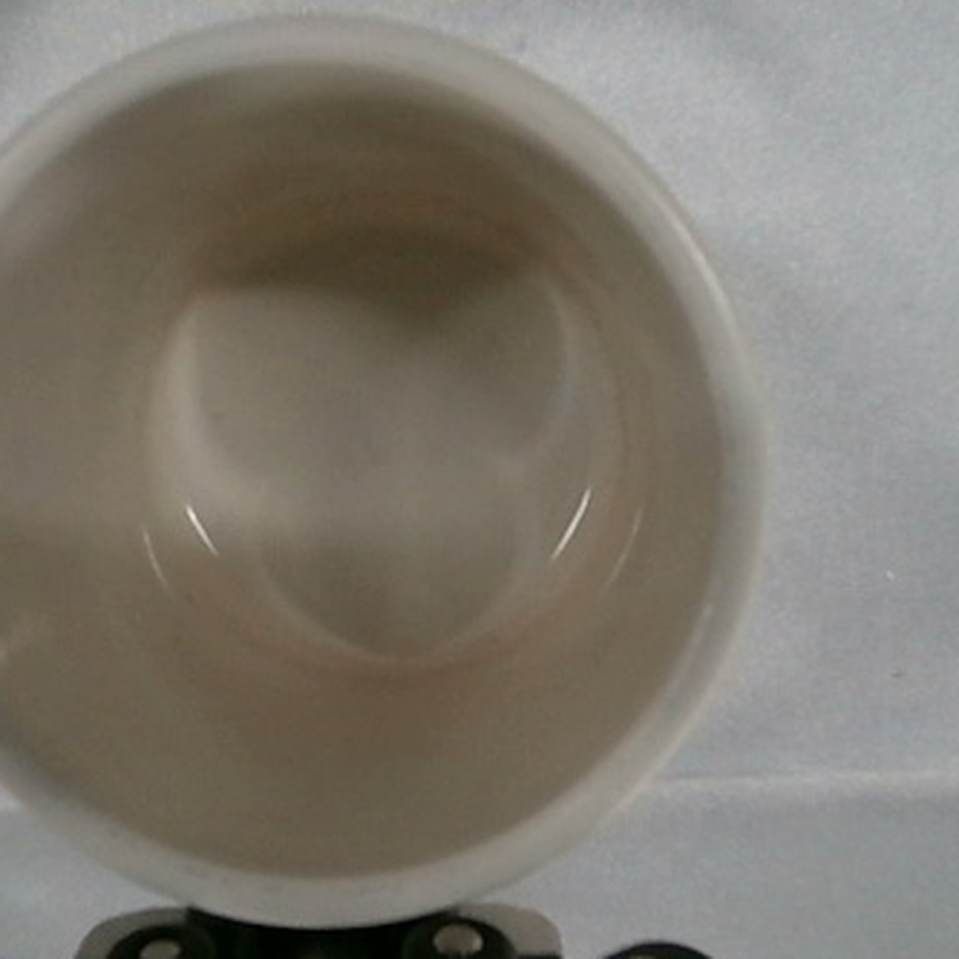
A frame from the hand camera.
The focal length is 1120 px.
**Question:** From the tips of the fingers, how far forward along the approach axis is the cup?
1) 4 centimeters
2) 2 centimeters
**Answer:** 1)

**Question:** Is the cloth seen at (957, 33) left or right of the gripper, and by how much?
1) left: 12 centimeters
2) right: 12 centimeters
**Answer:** 2)

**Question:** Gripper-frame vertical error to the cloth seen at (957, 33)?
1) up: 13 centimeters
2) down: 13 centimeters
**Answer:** 1)

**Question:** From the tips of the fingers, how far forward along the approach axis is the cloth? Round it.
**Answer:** 6 centimeters

